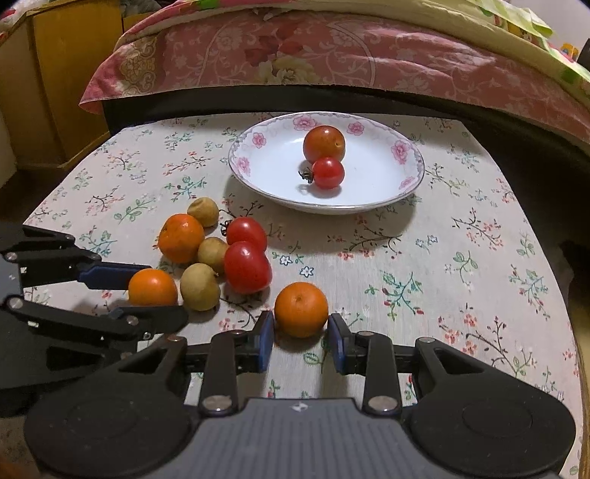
The picture puts the surface at (x=319, y=63) at a depth of 0.32 meters.
For the surface at (x=519, y=131) versus the surface at (x=219, y=298), closer to the camera is the surface at (x=219, y=298).
The vector from the surface at (x=502, y=133) to the surface at (x=319, y=63) has a length of 0.28 meters.
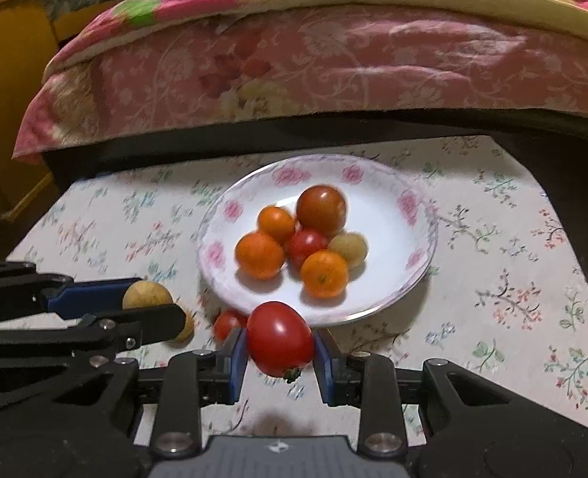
The picture puts the surface at (x=265, y=361) at a depth of 0.13 meters.
For the surface at (x=259, y=173) versus the surface at (x=286, y=148), closer to the camera is the surface at (x=259, y=173).
The vector from the surface at (x=572, y=368) to the surface at (x=31, y=347) has a length of 0.30 meters.
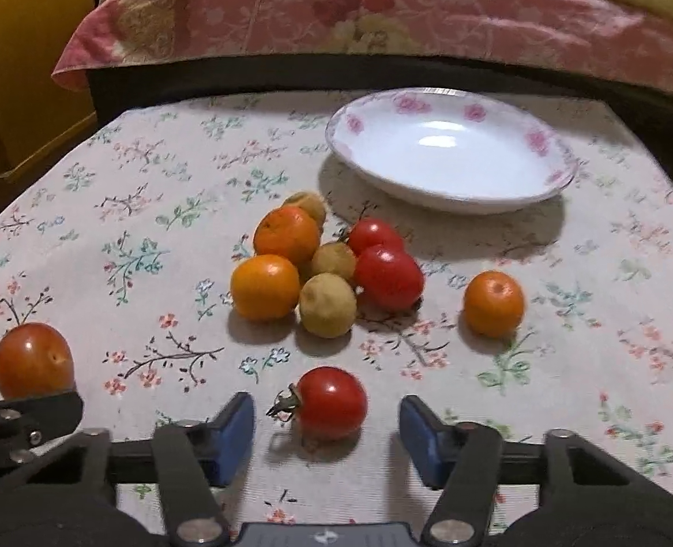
The picture puts the surface at (x=233, y=132) at a depth of 0.37 meters.
For the surface at (x=505, y=84) versus the surface at (x=260, y=175), closer to the camera is the surface at (x=260, y=175).
The vector from the surface at (x=505, y=84) to the surface at (x=260, y=175) has a length of 0.26 meters.
